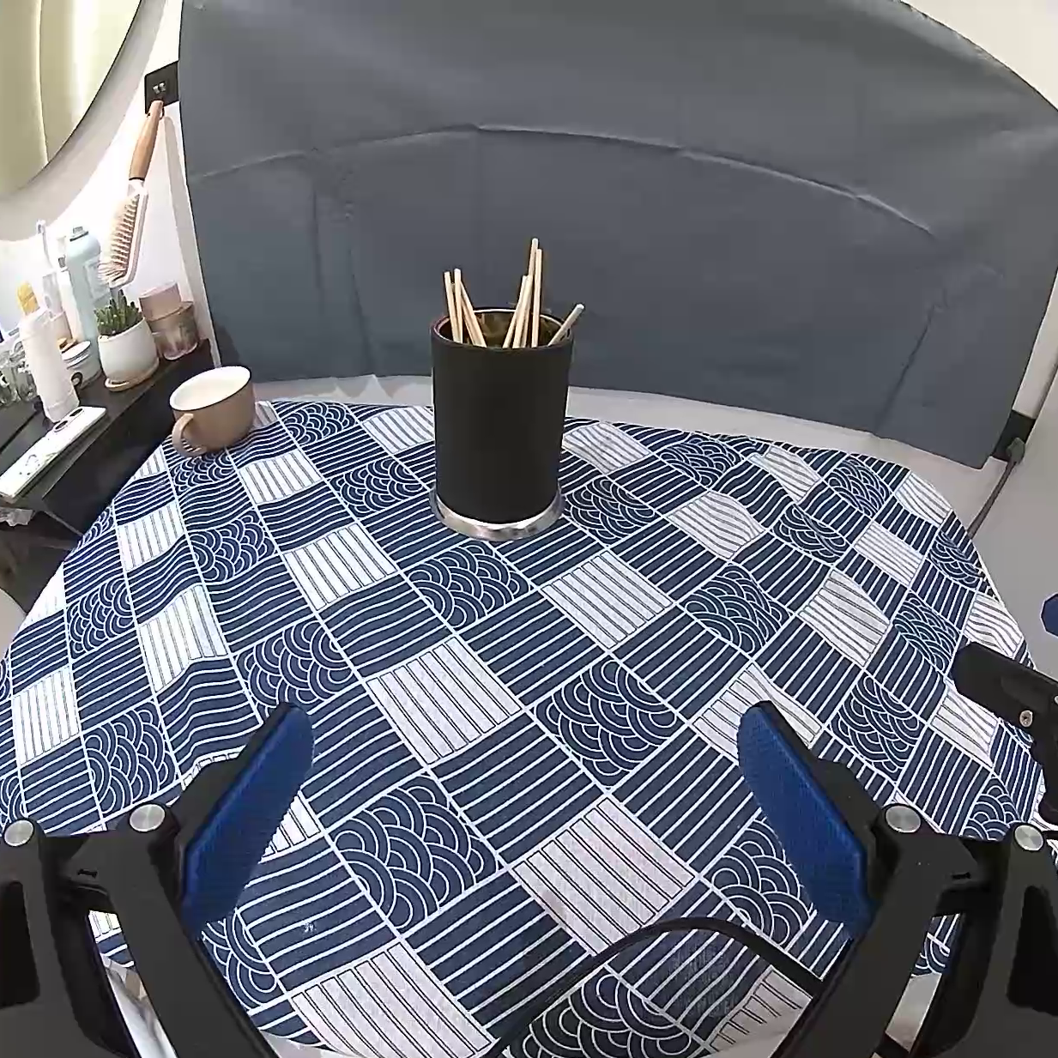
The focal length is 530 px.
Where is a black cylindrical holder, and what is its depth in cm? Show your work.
Position in the image: (499, 430)
Opposite edges: (434, 425), (563, 425)
Size in pixels = 563 - 434 = 129 px
Real size ≈ 9.8 cm
Distance from the camera = focal length * real size / size in pixels = 530 * 9.8 / 129 = 40.3 cm
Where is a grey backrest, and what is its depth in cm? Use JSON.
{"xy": [628, 258], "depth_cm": 50.1}
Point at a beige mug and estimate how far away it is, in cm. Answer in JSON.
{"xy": [212, 419], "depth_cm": 47.7}
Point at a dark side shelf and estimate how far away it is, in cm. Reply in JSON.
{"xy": [101, 459], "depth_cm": 44.1}
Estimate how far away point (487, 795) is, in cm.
28.3
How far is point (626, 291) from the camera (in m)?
0.530
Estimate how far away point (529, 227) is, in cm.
48.7
